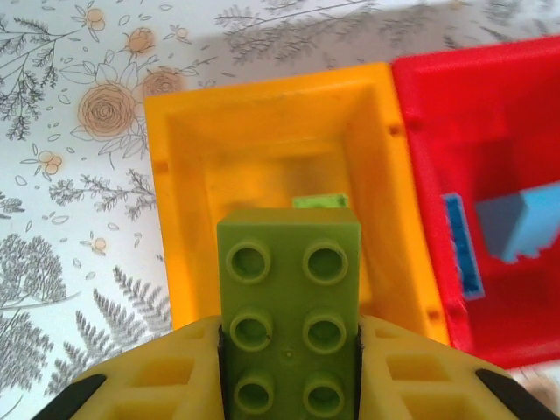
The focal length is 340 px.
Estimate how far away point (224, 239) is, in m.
0.078
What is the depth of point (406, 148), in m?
0.161
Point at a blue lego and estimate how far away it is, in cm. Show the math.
Position in the image: (473, 290)
Opposite edges: (452, 193), (474, 299)
Size in pixels = √((474 - 452)² + (299 - 193)²) = 108 px
Actual size ≈ 6.6 cm
Depth = focal length × actual size / size in pixels = 340 × 6.6 / 108 = 20.8 cm
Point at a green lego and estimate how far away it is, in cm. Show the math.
Position in the image: (290, 260)
Opposite edges: (222, 314), (357, 314)
Size in pixels = 357 - 222 = 135 px
Actual size ≈ 3.2 cm
Depth = focal length × actual size / size in pixels = 340 × 3.2 / 135 = 8.1 cm
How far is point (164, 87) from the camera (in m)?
0.240
